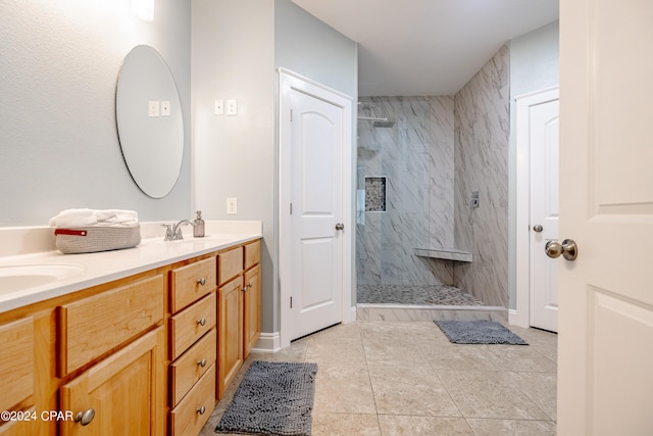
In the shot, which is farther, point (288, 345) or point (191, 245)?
point (288, 345)

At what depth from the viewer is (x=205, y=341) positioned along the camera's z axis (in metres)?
1.30

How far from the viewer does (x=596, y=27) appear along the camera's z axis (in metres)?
0.75

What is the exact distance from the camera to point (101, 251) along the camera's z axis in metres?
1.17

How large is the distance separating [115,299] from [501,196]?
10.3 feet

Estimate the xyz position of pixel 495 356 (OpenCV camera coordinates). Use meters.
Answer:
(1.18, 0.97, 2.13)

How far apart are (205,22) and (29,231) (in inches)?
73.4

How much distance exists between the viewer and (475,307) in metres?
2.90

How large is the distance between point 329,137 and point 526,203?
1.83 metres

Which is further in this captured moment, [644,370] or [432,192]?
[432,192]

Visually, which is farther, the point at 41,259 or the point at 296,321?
the point at 296,321

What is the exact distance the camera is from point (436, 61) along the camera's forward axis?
3307 millimetres

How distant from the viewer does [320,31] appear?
100 inches

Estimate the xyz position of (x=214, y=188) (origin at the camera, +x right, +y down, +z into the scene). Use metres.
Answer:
(-0.82, -0.22, 2.23)

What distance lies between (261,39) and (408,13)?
48.4 inches

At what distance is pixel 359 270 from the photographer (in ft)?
14.3

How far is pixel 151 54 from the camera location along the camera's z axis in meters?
1.79

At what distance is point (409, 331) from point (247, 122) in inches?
84.4

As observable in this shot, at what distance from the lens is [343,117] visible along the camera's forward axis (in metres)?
2.73

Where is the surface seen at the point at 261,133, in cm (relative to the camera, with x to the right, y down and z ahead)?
(-47, -61, 220)

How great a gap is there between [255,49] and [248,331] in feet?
6.37

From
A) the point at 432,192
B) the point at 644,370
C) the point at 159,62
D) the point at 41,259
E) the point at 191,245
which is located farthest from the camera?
the point at 432,192

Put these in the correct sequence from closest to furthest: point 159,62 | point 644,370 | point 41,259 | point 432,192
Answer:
point 644,370, point 41,259, point 159,62, point 432,192
